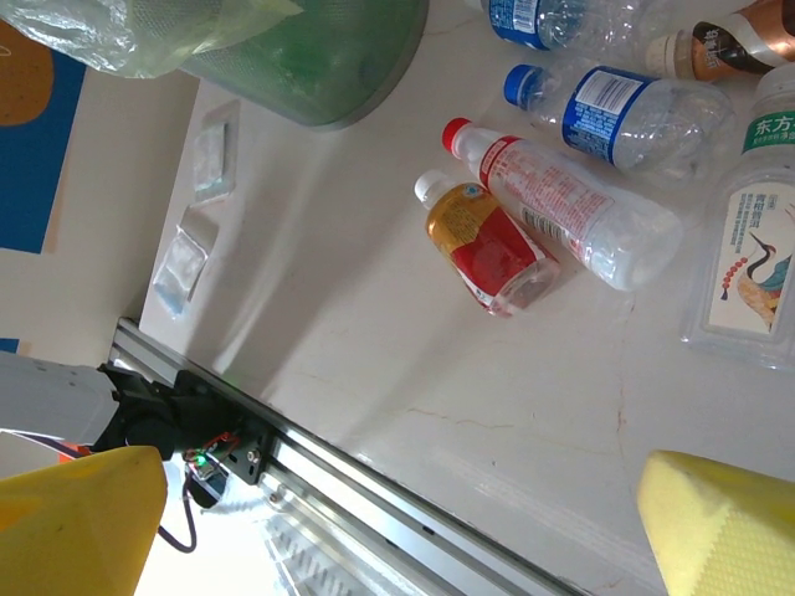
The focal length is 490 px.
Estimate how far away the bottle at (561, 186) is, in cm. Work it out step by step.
Real size ≈ 4.7 cm
Edge pixels: (540, 228), (574, 162)
Size in the image = √((574 − 540)² + (228 − 162)²) = 74 px
Depth = focal length × real size ÷ size in the image = 490 × 4.7 ÷ 74 = 31.1 cm
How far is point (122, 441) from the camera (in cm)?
45.7
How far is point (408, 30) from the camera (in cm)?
45.9
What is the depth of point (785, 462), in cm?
27.2
